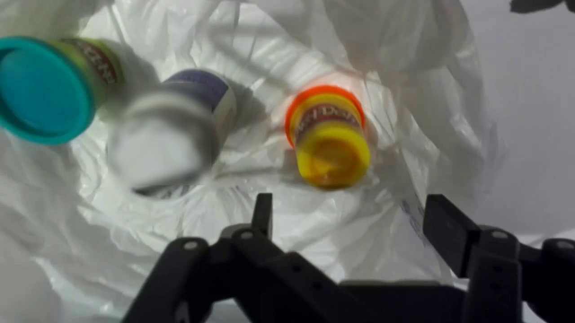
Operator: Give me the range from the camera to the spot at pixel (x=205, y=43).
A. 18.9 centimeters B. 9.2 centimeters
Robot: A
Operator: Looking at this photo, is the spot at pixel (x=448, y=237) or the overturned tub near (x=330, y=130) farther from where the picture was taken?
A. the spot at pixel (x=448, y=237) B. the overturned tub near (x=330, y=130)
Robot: B
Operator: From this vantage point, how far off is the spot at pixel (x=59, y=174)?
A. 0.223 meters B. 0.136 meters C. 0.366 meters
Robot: A
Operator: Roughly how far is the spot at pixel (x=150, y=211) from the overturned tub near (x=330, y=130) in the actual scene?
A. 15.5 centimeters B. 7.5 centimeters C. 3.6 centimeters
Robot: A
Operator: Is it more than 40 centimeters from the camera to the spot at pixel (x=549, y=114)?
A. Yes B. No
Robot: B
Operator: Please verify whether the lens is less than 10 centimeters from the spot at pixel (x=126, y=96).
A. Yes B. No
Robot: B
